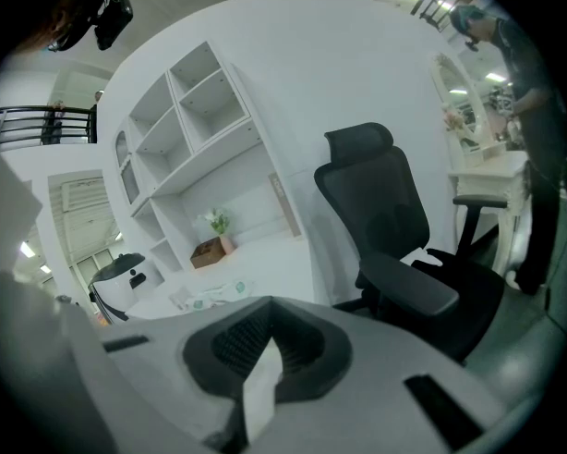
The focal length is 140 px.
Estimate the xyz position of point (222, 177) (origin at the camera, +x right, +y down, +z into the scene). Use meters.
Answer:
(-0.347, -0.285, 0.728)

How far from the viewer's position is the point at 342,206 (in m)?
0.556

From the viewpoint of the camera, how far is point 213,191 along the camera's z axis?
75.7cm

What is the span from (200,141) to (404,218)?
1.007m

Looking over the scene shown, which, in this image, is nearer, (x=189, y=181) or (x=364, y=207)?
(x=364, y=207)

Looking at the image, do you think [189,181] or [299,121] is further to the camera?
[189,181]

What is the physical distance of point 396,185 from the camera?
540 mm

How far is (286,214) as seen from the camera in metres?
0.565

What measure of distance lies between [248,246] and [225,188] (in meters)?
0.356

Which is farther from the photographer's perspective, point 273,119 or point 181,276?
point 181,276

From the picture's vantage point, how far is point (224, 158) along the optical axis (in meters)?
0.657

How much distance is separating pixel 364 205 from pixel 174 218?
101.2 centimetres

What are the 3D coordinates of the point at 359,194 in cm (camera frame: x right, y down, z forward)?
(32.7, -13.9, 55.3)

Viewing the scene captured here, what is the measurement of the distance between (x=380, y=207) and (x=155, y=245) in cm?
120.8

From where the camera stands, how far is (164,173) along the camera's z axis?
0.700 metres

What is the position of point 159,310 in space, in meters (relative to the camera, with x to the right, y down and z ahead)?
(-0.479, 0.322, 0.377)

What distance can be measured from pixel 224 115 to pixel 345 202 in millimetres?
779

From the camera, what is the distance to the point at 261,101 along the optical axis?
59.5cm

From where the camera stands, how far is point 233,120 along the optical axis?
0.622m

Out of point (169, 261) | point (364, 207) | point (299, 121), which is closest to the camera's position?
point (364, 207)

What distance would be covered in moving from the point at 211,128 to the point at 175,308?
872 mm

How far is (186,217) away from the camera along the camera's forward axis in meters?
0.806

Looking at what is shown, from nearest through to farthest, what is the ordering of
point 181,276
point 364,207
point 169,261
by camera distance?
1. point 364,207
2. point 181,276
3. point 169,261
